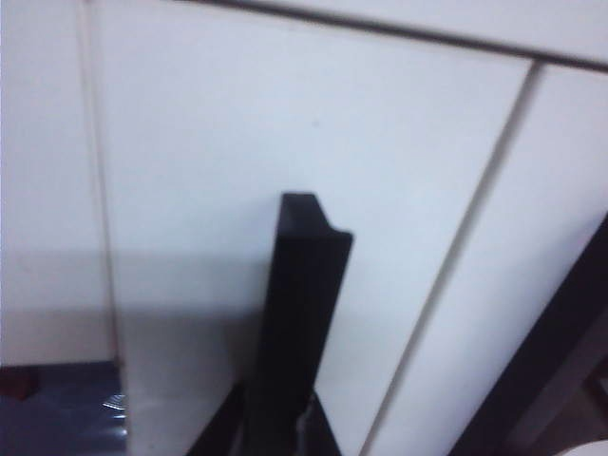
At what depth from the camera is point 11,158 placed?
0.07 m

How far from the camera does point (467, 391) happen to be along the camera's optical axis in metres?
0.12

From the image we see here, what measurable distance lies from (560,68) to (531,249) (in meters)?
0.04

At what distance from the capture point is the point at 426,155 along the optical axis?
0.255 ft

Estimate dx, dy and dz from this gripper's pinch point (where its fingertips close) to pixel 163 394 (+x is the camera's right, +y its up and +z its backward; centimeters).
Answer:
(-2.5, 0.0, -0.4)

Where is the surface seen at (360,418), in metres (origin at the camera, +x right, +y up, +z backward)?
(0.013, -0.053, -0.120)

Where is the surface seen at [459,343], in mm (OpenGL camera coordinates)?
(37, -29, -108)

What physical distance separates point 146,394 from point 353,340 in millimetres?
49

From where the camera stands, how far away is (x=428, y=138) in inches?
3.00

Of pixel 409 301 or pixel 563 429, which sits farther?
pixel 563 429

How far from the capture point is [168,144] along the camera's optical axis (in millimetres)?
68

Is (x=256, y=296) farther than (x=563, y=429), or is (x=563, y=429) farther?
(x=563, y=429)

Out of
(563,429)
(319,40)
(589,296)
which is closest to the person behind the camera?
(319,40)

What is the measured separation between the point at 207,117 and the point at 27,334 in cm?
5.8

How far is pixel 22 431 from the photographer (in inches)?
4.06

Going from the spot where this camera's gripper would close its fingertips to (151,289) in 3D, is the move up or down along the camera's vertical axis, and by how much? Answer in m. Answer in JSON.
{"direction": "up", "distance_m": 0.026}

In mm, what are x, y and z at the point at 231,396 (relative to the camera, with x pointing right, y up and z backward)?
(-17, -35, -91)

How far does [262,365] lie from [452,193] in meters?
0.05

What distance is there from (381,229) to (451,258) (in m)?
0.02

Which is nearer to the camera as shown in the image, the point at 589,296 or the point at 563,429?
the point at 589,296

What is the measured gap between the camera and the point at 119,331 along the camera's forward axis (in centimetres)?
8.8

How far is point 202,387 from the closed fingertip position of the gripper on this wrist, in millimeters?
16

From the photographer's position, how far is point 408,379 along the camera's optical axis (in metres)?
0.11

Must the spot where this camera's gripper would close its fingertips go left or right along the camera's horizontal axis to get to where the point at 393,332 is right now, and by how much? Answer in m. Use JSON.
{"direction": "right", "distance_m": 0.029}

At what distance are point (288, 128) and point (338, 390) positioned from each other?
2.82 inches

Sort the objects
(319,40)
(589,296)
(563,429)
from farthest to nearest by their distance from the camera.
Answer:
(563,429)
(589,296)
(319,40)

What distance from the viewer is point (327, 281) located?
0.226 ft
